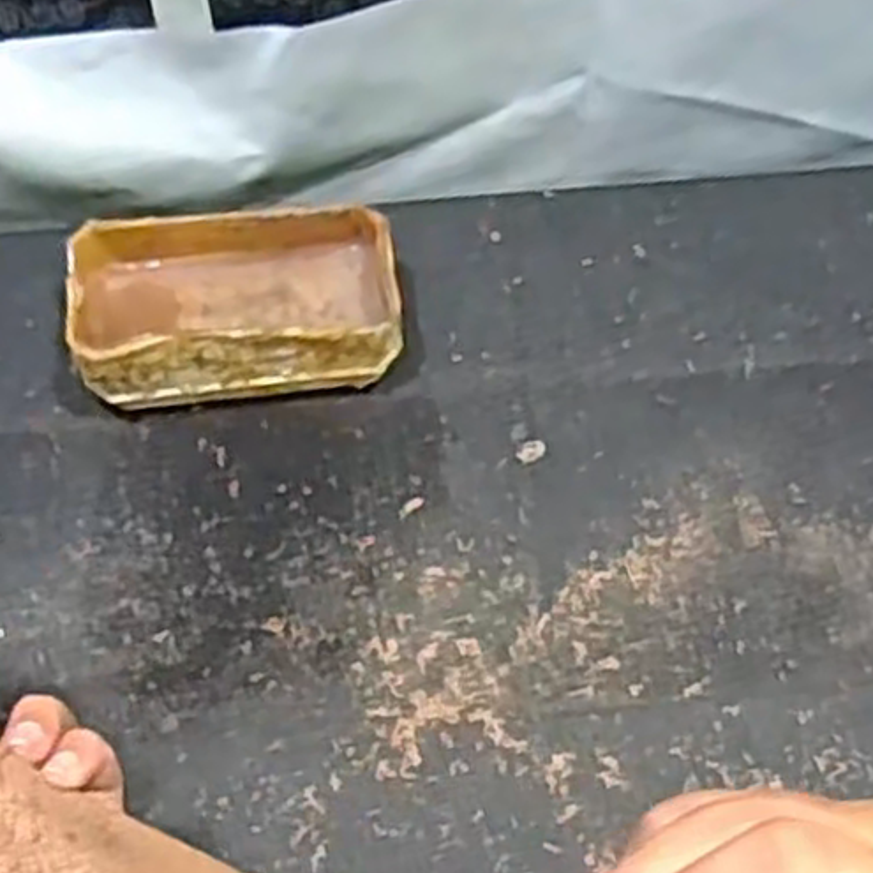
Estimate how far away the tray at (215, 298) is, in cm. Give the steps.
Edge pixels: (65, 320), (402, 295)
Physical size ~ 13.7 cm
Size in the image = sqrt((402 - 65)**2 + (320 - 295)**2) = 338 px
Focal length ~ 1230 px
Depth = focal length * physical size / size in the image = 1230 * 13.7 / 338 = 49.9 cm
